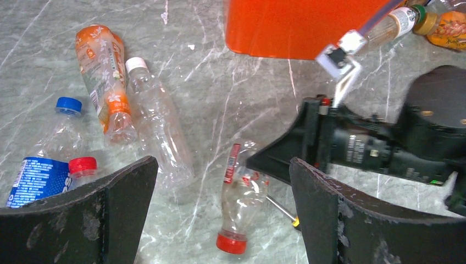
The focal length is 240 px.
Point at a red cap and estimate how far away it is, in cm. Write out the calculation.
Location: (232, 246)
Opposite edges: (216, 241), (245, 249)
Size in the image = √((245 - 216)² + (249 - 241)²) = 30 px
True size ≈ 3.8 cm
Distance from the camera = focal length · true size / size in the image = 240 · 3.8 / 30 = 30.4 cm
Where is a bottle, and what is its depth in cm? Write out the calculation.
Location: (245, 187)
Opposite edges: (221, 193), (264, 201)
Size in the image = √((264 - 221)² + (201 - 193)²) = 44 px
True size ≈ 6.1 cm
Distance from the camera = focal length · true size / size in the image = 240 · 6.1 / 44 = 33.3 cm
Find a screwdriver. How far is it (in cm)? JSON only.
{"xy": [276, 203], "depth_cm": 36.6}
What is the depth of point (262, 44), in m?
0.40
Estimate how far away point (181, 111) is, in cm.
38.9
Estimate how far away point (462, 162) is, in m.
0.19
